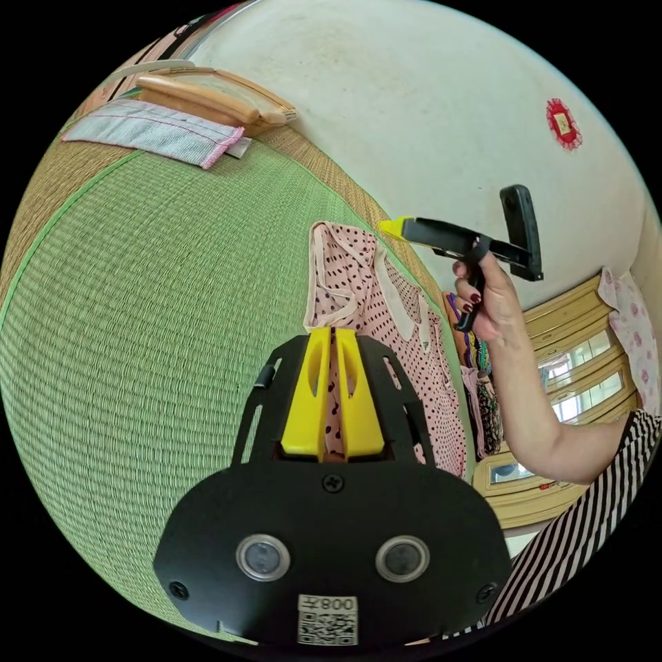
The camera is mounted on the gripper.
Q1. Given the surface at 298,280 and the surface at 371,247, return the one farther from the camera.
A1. the surface at 371,247

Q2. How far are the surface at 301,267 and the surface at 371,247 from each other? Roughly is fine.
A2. approx. 0.20 m

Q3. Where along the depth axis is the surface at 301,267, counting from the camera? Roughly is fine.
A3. approx. 0.25 m

